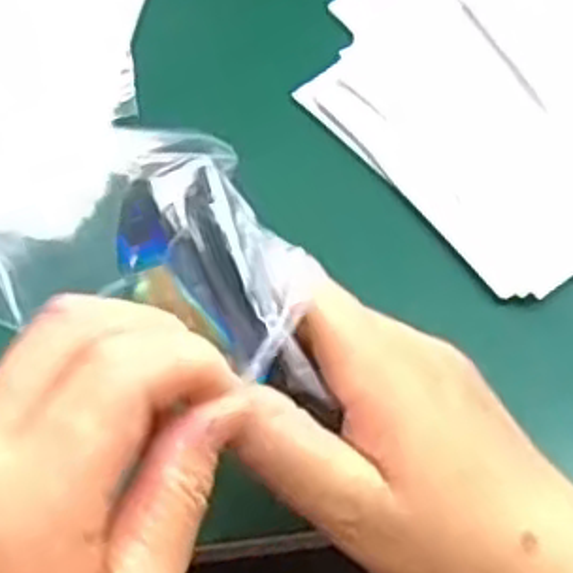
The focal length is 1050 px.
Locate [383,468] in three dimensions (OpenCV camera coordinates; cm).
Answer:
(2.8, 5.3, 31.4)

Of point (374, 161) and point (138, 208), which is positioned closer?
point (138, 208)

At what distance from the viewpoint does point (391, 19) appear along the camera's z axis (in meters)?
0.53

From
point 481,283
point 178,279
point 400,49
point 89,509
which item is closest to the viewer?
point 89,509

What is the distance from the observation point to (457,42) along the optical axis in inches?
20.61

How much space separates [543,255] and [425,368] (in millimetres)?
173

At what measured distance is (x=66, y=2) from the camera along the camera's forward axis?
1.698ft

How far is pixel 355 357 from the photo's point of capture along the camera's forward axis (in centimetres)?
32.2

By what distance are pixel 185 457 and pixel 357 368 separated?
0.07 metres

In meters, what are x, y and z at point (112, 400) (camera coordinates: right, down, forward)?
(-0.042, 0.027, 0.256)

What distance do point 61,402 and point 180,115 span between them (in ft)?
0.83

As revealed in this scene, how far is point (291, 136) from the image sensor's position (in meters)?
0.50

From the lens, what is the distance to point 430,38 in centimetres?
52.6

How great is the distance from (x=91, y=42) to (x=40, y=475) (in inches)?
12.17

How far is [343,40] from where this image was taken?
52.2 cm

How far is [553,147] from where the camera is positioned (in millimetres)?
499

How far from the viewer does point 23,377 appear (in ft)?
0.86

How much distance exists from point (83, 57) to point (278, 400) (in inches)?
9.95

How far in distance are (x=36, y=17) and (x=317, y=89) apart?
14.4 centimetres

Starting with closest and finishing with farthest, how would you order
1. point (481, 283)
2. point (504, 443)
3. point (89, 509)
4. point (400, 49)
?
point (89, 509) < point (504, 443) < point (481, 283) < point (400, 49)

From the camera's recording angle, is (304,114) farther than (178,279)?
Yes

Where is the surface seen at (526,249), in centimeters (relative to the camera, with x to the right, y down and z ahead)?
(10.8, -1.7, 47.7)

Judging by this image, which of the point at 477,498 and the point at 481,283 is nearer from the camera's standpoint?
the point at 477,498
